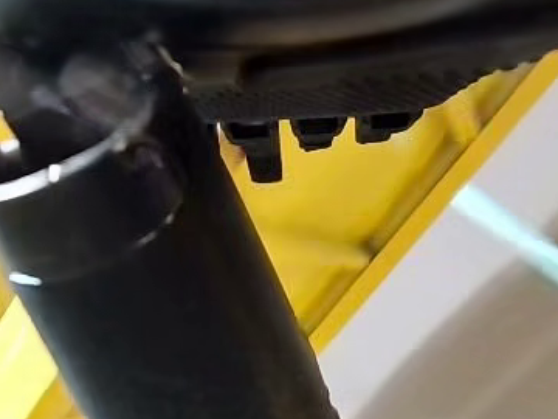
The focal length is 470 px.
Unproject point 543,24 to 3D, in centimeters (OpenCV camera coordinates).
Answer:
(3.4, -2.4, 6.2)

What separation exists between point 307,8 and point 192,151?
0.078 ft

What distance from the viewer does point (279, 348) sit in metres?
0.082

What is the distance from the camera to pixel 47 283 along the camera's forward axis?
67 millimetres

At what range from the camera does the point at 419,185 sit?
202mm

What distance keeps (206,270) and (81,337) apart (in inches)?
0.88

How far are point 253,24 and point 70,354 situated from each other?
0.057 meters

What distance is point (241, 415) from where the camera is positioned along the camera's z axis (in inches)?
2.98

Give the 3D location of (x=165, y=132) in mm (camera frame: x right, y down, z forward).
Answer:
(-15, -10, 63)

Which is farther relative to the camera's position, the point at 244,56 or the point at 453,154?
the point at 453,154

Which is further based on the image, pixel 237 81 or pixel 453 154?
pixel 453 154

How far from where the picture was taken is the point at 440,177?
201 mm

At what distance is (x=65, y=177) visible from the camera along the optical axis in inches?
2.38

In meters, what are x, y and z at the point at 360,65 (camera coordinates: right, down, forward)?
(0.011, -0.020, 0.065)

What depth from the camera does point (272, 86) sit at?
2.66 inches

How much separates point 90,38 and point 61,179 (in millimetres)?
19

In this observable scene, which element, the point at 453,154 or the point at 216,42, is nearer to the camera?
the point at 216,42

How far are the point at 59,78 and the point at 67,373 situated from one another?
0.047 m

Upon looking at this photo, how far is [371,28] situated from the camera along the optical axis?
0.061m

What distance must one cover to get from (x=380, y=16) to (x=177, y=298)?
4.6 cm

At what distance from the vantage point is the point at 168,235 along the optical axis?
6.4cm
